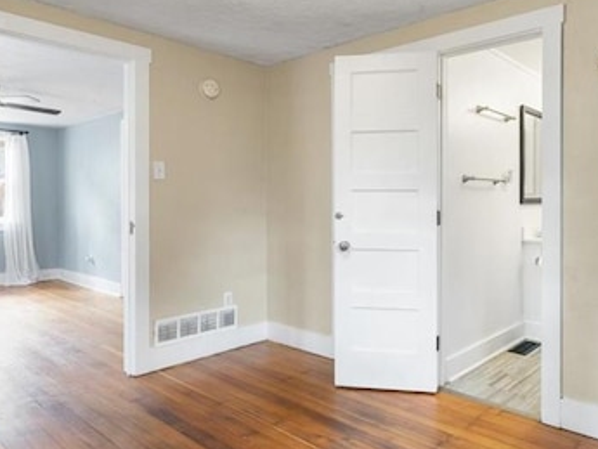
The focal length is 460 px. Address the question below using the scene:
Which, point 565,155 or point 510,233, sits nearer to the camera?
point 565,155

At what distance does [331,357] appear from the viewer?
3.43m

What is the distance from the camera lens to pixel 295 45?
3.33 meters

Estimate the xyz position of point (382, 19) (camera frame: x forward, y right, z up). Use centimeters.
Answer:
(277, 53, 128)

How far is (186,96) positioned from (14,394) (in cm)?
215

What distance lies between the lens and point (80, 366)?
3.55 metres

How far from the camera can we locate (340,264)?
2906 mm

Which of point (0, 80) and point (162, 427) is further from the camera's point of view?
point (0, 80)

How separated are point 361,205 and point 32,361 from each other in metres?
2.68

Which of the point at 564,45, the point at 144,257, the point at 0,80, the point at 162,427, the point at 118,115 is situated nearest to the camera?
the point at 564,45

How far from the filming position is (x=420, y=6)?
254 centimetres

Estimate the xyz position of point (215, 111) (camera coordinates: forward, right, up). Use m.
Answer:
(3.62, -0.60, 0.87)

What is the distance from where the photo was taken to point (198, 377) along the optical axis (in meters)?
3.18

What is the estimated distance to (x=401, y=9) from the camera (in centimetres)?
260

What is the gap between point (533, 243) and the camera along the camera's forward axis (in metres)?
3.69

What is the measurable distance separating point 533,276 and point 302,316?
1979 mm

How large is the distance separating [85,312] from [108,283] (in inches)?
50.4

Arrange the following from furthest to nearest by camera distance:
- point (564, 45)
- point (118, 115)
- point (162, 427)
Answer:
point (118, 115) → point (162, 427) → point (564, 45)

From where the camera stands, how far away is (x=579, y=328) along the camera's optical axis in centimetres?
212

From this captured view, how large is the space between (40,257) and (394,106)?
22.1 feet

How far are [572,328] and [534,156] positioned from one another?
2027 millimetres

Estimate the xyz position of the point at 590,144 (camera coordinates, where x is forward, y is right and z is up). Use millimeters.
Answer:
(2047, 1434, 393)

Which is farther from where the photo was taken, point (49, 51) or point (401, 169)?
point (49, 51)
